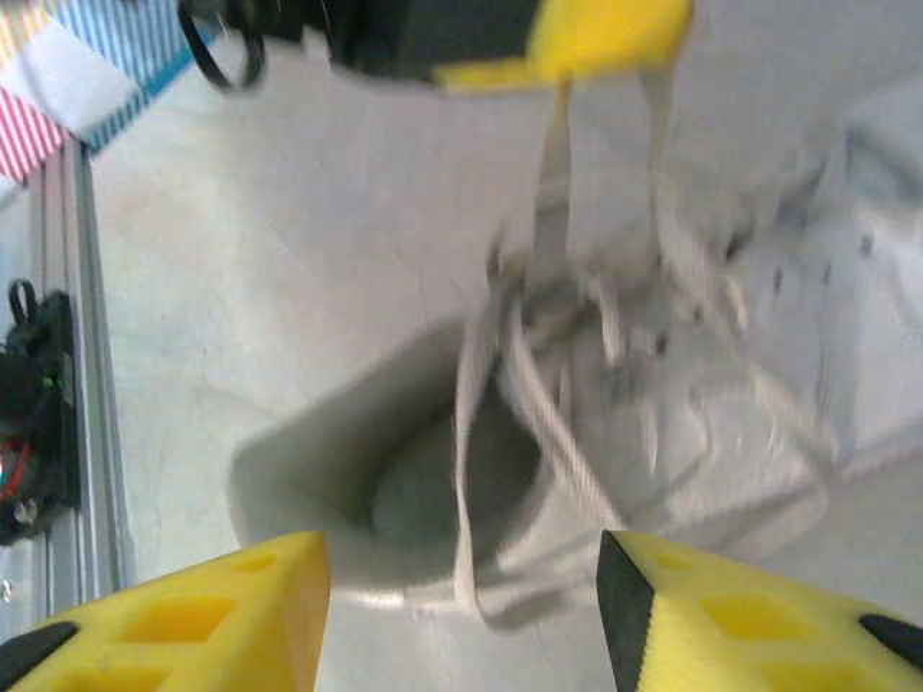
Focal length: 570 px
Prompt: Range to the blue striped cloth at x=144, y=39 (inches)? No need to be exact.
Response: 21 in

